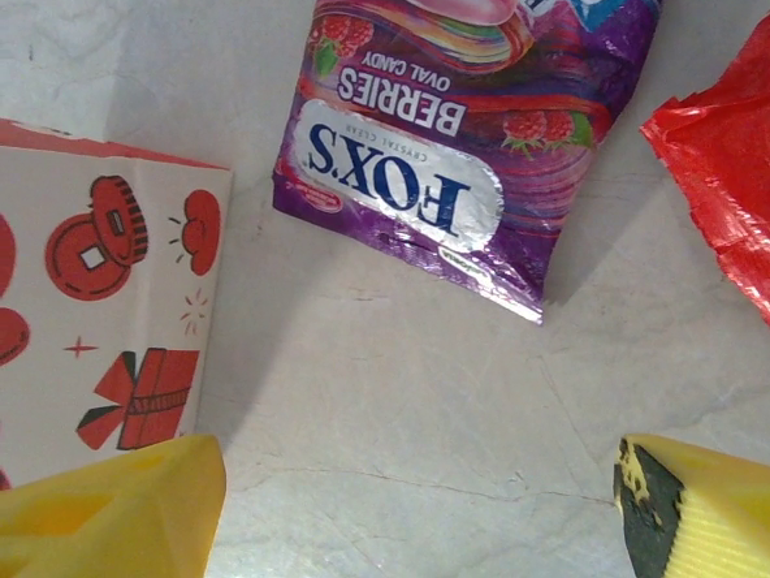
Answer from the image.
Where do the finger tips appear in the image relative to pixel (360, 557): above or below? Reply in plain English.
The finger tips appear above pixel (360, 557) in the image.
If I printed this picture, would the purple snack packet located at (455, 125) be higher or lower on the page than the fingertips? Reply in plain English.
In the picture, the purple snack packet located at (455, 125) appears higher than the fingertips.
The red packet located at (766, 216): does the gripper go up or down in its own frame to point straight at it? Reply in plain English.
Go up.
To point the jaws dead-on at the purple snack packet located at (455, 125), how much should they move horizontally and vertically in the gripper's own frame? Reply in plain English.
Shift 0.5 inches right and 1.6 inches up.
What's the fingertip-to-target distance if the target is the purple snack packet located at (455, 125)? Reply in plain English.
That's about 4.5 inches.
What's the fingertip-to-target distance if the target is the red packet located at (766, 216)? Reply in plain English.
That's about 3.8 inches.
